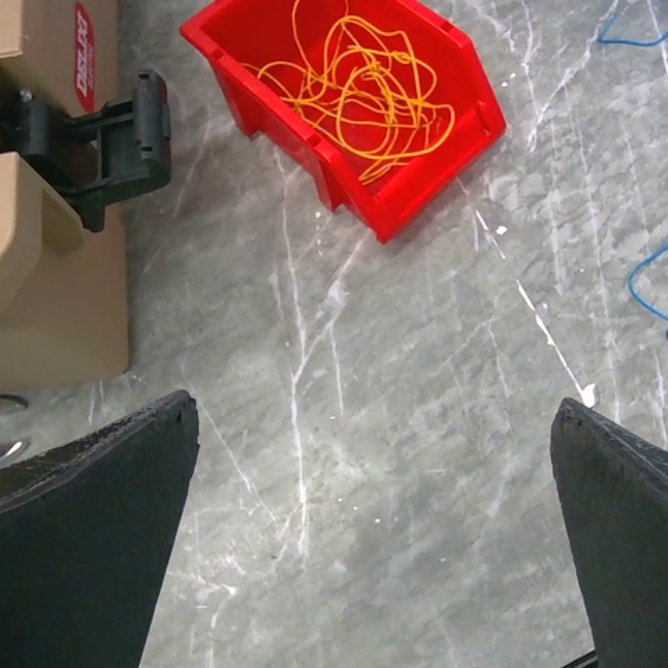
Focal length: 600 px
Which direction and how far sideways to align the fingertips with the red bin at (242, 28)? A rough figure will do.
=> Left: 10 centimetres
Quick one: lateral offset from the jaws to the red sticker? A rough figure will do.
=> Left: 20 centimetres
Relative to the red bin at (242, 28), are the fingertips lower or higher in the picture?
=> Lower
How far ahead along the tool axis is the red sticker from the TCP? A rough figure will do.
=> 29 centimetres
